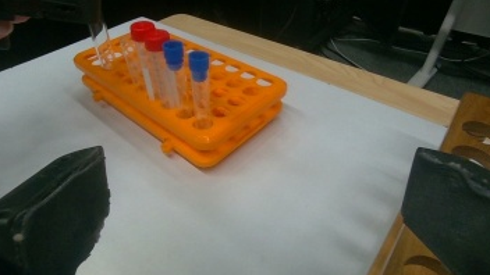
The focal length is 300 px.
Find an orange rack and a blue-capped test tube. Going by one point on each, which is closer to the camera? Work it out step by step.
Orange rack: pixel (247, 93), depth ≈ 31.0 cm
Blue-capped test tube: pixel (198, 57), depth ≈ 22.6 cm
Compare the depths: 22.6 < 31.0
Closer: blue-capped test tube
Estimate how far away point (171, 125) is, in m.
0.275
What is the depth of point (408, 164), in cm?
28.4
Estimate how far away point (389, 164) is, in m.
0.285
